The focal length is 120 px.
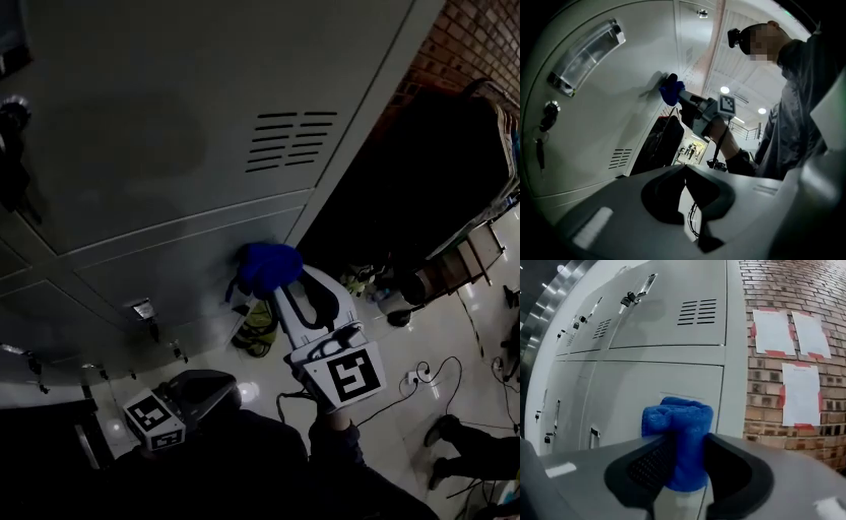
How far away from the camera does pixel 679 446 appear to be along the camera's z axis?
105 millimetres

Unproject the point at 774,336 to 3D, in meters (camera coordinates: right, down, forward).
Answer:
(0.496, -0.279, 0.494)

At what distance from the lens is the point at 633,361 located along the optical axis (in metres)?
0.21

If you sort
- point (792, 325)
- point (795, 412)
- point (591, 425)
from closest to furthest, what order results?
point (591, 425)
point (795, 412)
point (792, 325)

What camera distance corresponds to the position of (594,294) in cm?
45.8

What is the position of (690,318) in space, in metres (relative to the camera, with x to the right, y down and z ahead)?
(0.012, -0.124, 0.181)

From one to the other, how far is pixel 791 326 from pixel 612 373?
862 mm

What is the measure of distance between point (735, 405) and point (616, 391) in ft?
0.67

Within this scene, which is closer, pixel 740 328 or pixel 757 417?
pixel 740 328

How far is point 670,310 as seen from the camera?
0.20m

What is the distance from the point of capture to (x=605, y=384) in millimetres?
223

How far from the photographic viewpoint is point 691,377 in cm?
16.0

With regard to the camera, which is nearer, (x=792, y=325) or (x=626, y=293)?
(x=626, y=293)

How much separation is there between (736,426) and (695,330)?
152 millimetres

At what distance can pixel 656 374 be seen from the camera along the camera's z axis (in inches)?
7.12

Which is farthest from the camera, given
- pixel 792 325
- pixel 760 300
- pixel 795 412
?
pixel 760 300

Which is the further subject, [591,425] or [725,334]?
[591,425]

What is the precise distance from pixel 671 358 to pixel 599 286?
904mm

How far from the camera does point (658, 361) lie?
7.27 inches

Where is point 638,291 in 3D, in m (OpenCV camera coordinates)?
(-0.137, -0.289, 0.267)

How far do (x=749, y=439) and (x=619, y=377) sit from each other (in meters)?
0.56

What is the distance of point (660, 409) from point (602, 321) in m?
0.39

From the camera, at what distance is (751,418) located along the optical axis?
19.21 inches
